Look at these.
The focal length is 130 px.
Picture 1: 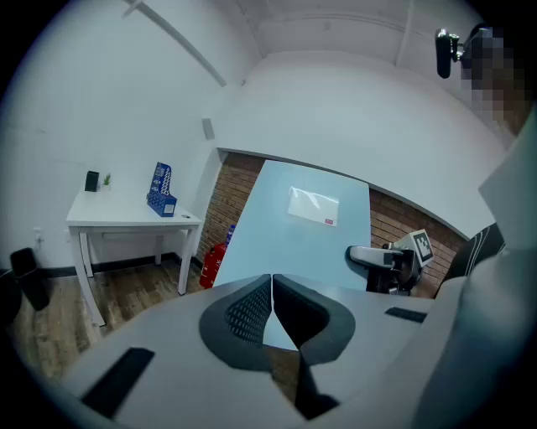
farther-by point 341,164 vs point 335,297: 27.2 in
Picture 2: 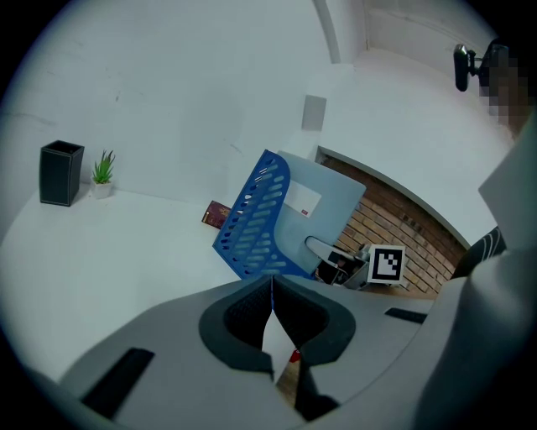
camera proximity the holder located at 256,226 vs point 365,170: the holder located at 256,226
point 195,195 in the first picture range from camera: 45.7 in
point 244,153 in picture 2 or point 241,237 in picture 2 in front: point 241,237 in picture 2
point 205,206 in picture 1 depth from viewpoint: 51.2 in
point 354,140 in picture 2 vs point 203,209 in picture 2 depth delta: 5.1 in
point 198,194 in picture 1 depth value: 46.8 in
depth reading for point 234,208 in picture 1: 47.1 in
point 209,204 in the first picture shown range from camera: 52.0 in
